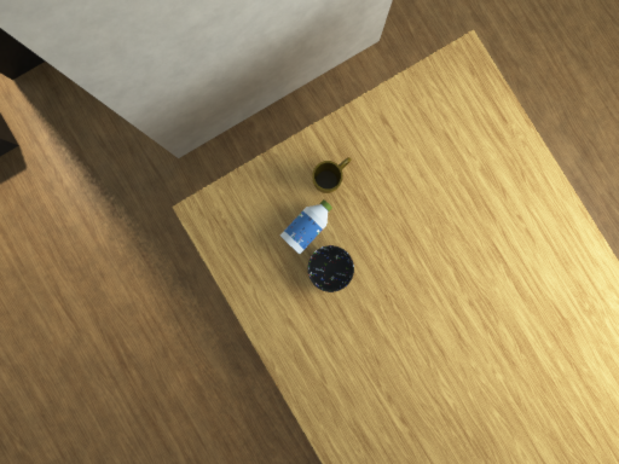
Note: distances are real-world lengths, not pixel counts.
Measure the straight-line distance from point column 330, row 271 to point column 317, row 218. About 14 centimetres
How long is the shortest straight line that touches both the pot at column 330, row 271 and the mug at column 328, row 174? About 12 centimetres
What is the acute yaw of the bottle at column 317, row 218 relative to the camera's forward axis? About 42 degrees
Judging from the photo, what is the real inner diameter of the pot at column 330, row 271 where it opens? About 11 centimetres
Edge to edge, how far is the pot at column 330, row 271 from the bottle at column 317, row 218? About 2 centimetres
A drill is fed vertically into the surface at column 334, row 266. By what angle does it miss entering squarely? About 0 degrees
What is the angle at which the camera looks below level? About 87 degrees
